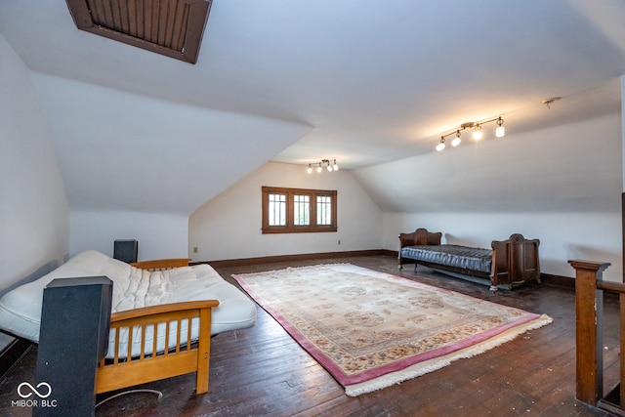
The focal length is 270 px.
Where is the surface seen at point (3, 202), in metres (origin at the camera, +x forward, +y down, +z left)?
(1.81, -0.04, 2.03)

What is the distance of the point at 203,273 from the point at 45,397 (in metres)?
1.55

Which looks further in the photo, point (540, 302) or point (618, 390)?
point (540, 302)

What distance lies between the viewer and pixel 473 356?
215cm

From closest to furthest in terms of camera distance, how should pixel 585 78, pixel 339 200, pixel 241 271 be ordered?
pixel 585 78 < pixel 241 271 < pixel 339 200

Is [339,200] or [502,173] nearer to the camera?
[502,173]

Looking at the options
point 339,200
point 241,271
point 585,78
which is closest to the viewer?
point 585,78

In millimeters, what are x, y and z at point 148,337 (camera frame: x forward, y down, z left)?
(1633, 767, 974)

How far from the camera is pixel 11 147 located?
6.26ft

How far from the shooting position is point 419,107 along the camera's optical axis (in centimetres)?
288

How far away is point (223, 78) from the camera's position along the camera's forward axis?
2.28 meters

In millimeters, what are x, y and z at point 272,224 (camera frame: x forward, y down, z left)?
(6297, 359, 908)

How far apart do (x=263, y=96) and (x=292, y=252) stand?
14.5 ft

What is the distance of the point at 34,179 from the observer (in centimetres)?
234

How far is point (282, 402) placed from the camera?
162 cm

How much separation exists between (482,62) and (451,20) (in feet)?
2.03

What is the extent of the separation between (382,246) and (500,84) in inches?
229

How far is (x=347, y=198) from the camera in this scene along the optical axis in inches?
285

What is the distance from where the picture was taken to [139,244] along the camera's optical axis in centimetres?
420

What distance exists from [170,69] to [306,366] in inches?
98.3

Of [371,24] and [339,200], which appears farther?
[339,200]

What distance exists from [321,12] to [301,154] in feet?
12.0

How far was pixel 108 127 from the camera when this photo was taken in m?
2.80
